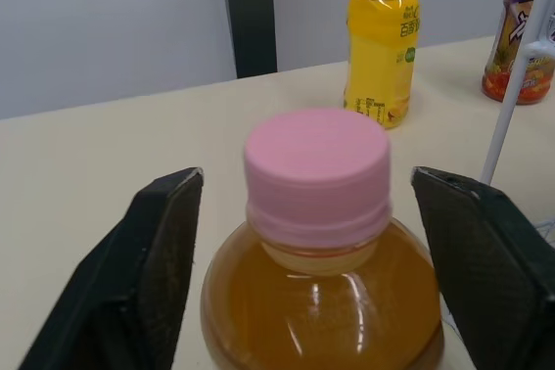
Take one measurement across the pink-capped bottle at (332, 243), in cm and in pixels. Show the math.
Actual size ≈ 5.0 cm
Opposite edges: (224, 243), (419, 243)
Apparent size = 419 − 224 = 195 px
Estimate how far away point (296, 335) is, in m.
0.079
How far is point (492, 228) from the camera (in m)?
0.067
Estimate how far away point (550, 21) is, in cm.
11.1
